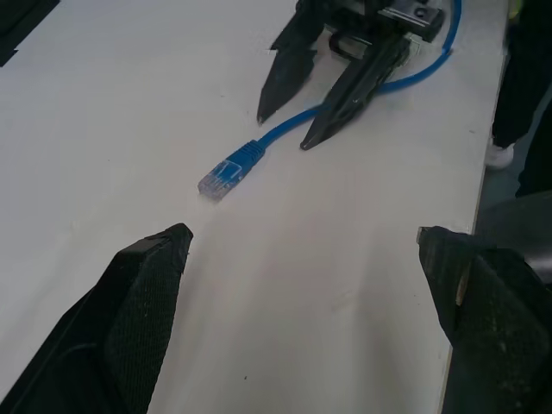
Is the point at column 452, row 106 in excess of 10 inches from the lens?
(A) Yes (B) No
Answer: (B) No
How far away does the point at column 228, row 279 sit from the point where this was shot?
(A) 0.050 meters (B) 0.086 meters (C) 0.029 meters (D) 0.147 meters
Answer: (D) 0.147 meters
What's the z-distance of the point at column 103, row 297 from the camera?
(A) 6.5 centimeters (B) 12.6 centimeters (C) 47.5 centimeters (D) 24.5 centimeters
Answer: (A) 6.5 centimeters
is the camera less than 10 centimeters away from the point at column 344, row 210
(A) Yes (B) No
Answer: (B) No
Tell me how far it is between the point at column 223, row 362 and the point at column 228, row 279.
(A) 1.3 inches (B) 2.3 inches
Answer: (A) 1.3 inches
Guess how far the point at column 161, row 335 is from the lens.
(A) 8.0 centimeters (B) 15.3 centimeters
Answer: (A) 8.0 centimeters
